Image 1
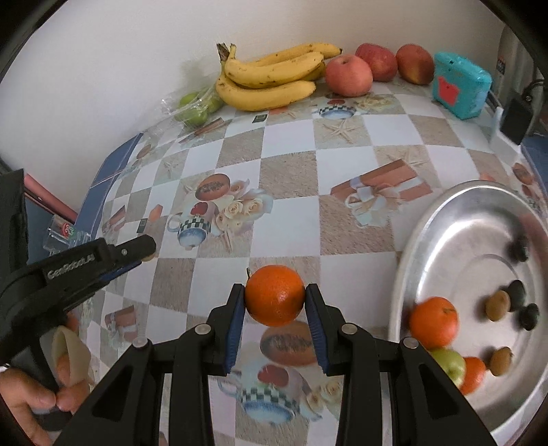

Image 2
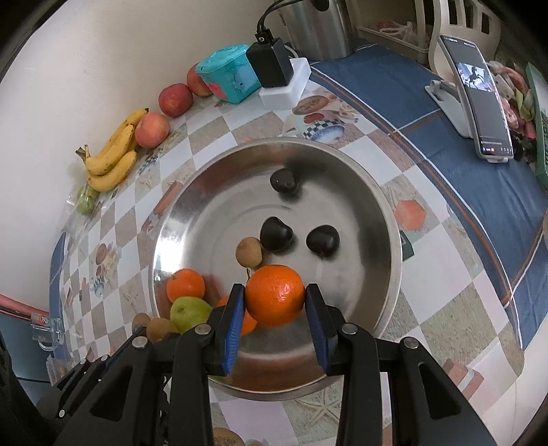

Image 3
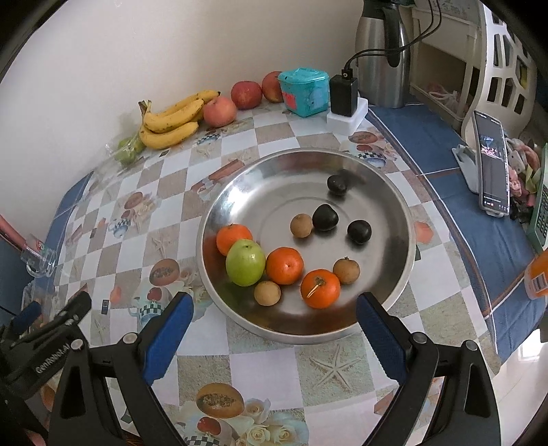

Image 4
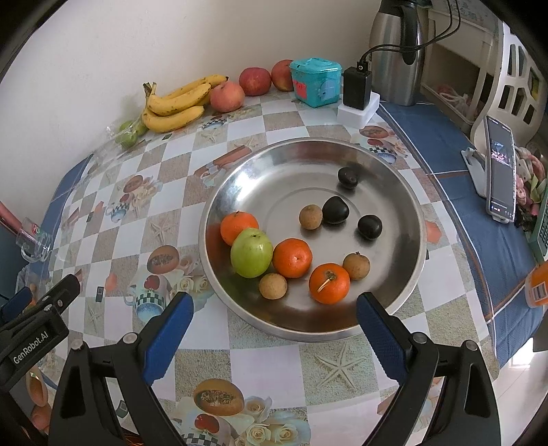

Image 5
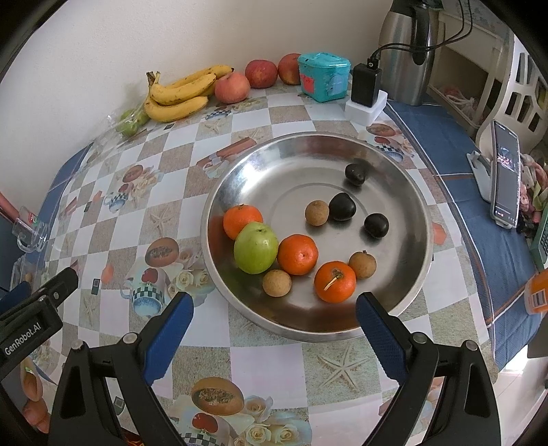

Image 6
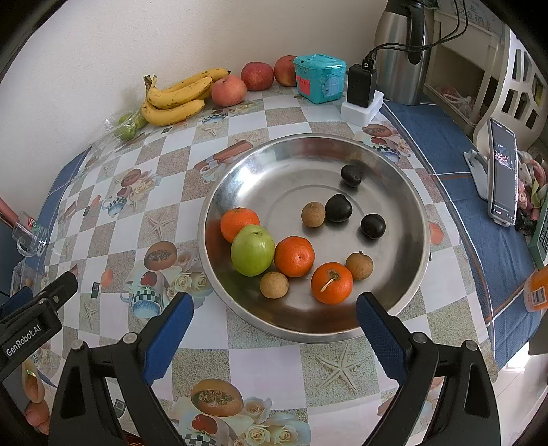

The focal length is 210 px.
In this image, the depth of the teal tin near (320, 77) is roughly 28.2 centimeters.
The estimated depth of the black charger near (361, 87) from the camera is 24.3 centimeters.
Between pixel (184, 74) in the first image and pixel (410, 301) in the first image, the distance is 55.5 centimeters.
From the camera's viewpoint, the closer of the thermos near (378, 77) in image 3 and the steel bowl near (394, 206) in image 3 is the steel bowl.
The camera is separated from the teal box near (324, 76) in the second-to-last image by 28.0 centimeters.
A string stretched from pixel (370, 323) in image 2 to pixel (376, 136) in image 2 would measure 19.1 centimeters.
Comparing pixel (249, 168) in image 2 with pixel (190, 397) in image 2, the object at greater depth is pixel (249, 168) in image 2.
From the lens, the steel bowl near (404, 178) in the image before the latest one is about 19.8 centimeters away.
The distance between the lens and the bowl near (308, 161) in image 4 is 26.3 centimeters.
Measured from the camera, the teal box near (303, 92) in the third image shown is 31.5 centimeters away.
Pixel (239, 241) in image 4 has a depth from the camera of 17.8 centimeters.
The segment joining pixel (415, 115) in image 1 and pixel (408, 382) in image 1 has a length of 30.1 centimeters.
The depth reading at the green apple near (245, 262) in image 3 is 18.5 centimeters.
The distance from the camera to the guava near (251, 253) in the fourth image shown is 17.5 centimeters.
